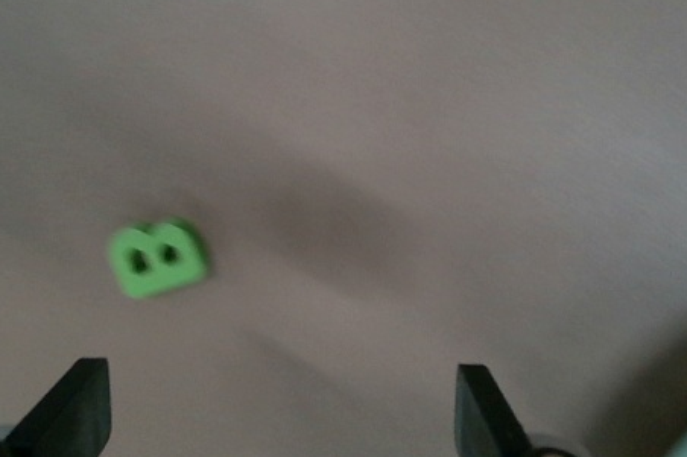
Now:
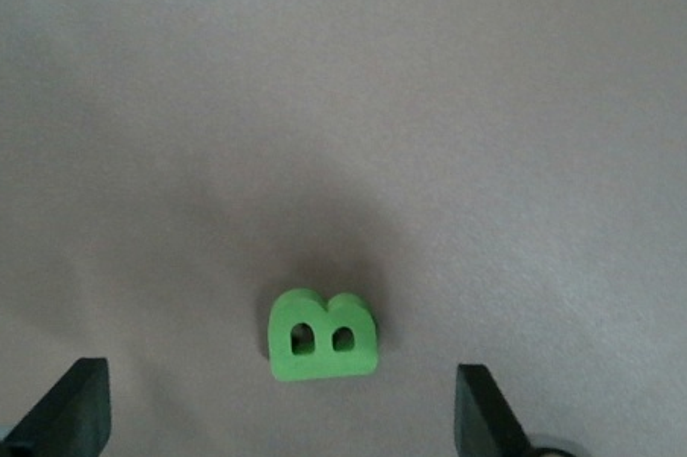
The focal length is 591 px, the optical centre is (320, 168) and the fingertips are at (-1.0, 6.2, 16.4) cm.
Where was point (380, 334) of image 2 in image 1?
[201, 246]
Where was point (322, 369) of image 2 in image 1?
[164, 283]
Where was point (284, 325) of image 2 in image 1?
[120, 253]
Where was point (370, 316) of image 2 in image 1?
[186, 232]
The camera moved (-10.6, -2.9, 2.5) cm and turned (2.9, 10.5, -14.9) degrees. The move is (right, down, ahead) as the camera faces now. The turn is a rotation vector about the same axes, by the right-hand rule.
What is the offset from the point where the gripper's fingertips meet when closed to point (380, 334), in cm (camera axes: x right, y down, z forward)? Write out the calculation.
In image 1: (201, 246)
Lens distortion: small
Corrected for the turn = (201, 246) rotated by (-2.9, -10.5, 14.9) degrees = (61, 232)
Shift in x = 61 - 380 = -319 px
Pixels from centre = 61 - 320 = -259 px
Depth = (focal length · move right - pixels from centre · move ahead) / shift = (591 · (-10.6) - (-259) · 2.5) / (-319) = (-6264.6 - (-647.5)) / (-319) = -5617.1 / (-319) = 17.6 cm
Right of the camera = (x - centre x) · depth / focal length = (380 - 320) · 17.6 / 591 = 1.8 cm
Down from the camera = (y - centre y) · depth / focal length = (334 - 168) · 17.6 / 591 = 4.9 cm
From the fingertips = (right, down, depth) - fingertips = (1.8, 4.9, 17.6) - (-1.0, 6.2, 16.4) = (2.8, -1.3, 1.2) cm
Between the fingers? maybe
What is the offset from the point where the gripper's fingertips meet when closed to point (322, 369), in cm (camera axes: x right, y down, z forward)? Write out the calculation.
In image 1: (164, 283)
Lens distortion: small
Corrected for the turn = (164, 283) rotated by (-2.9, -10.5, 14.9) degrees = (8, 261)
Shift in x = 8 - 322 = -314 px
Pixels from centre = 8 - 320 = -312 px
Depth = (focal length · move right - pixels from centre · move ahead) / shift = (591 · (-10.6) - (-312) · 2.5) / (-314) = (-6264.6 - (-780)) / (-314) = -5484.6 / (-314) = 17.5 cm
Right of the camera = (x - centre x) · depth / focal length = (322 - 320) · 17.5 / 591 = 0.1 cm
Down from the camera = (y - centre y) · depth / focal length = (369 - 168) · 17.5 / 591 = 6.0 cm
From the fingertips = (right, down, depth) - fingertips = (0.1, 6.0, 17.5) - (-1.0, 6.2, 16.4) = (1.1, -0.2, 1.1) cm
Between the fingers? maybe
